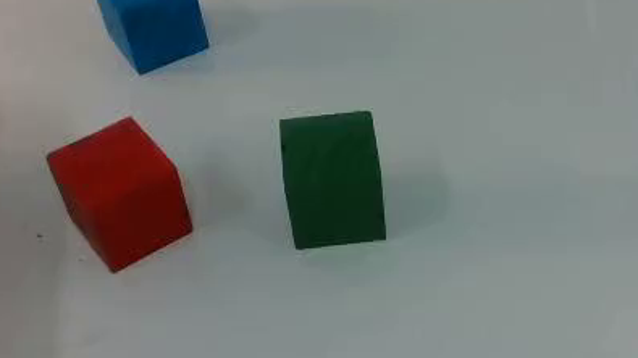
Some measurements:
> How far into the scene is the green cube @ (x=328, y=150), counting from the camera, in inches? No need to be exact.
About 20 in from the camera.
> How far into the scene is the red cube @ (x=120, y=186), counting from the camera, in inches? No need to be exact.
About 19 in from the camera.
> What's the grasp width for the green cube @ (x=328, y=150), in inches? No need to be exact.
2 in wide.
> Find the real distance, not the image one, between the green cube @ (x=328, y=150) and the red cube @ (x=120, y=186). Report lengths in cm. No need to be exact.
About 10 cm, straight-line.
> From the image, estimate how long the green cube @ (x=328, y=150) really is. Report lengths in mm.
close to 69 mm
